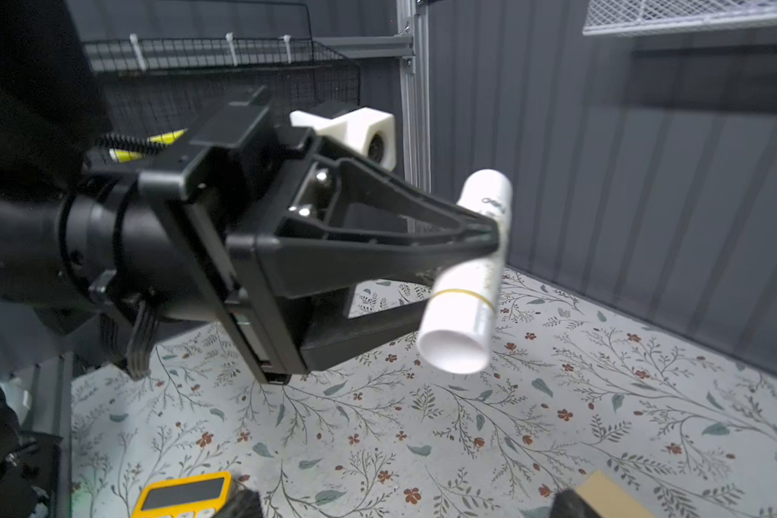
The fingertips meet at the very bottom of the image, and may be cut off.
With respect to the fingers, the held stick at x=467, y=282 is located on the right.
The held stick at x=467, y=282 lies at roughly 12.1 cm from the camera.
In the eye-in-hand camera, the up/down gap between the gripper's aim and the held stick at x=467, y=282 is 4.0 cm up.
